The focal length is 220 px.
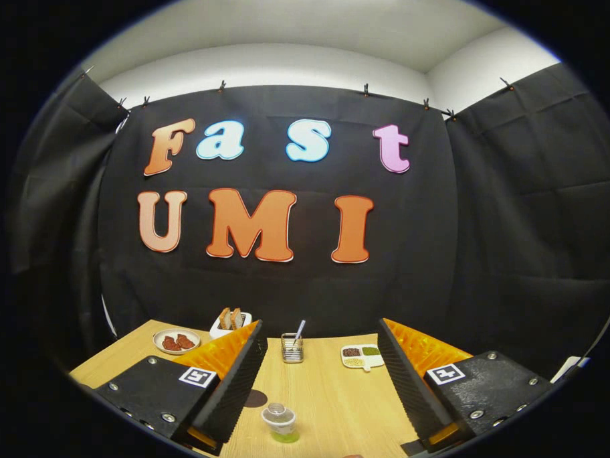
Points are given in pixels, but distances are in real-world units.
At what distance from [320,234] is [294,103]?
2.274ft

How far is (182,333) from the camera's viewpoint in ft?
2.224

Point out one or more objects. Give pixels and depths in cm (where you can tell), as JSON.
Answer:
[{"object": "utensil", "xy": [291, 347], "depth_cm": 63.0}, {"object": "small clear bottle", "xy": [279, 422]}, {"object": "wooden table", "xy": [330, 399]}, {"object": "dark round coaster", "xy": [255, 399]}]

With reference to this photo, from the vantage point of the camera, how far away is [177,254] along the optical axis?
81.5 centimetres

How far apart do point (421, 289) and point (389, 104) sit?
1.024 metres

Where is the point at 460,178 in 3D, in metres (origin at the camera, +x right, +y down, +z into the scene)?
(0.761, -0.295, 0.861)

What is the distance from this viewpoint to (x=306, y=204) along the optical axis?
815 mm

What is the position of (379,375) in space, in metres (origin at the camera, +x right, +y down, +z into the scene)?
(0.211, 0.501, 0.486)

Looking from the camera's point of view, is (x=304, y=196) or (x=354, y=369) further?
(x=304, y=196)

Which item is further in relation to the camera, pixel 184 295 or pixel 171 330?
pixel 184 295

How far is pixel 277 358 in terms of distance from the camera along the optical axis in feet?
2.073

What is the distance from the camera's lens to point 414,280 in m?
0.799

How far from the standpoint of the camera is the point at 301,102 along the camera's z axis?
856 mm

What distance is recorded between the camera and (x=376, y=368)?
1.722 feet

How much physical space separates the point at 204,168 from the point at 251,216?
328 mm

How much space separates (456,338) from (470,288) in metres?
0.287

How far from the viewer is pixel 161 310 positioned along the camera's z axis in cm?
81.6

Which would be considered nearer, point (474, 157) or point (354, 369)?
point (354, 369)
